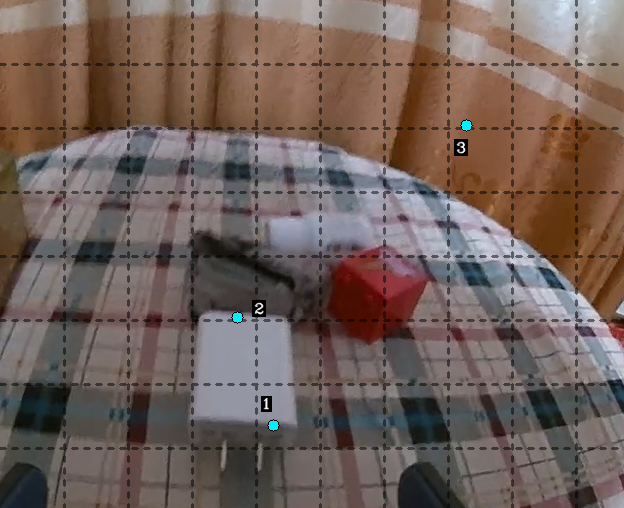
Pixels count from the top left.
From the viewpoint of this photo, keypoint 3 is 54.2 centimeters away.
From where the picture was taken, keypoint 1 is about 13.6 centimeters away.
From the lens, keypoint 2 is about 17.1 centimeters away.
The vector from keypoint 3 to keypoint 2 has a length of 49.2 centimeters.
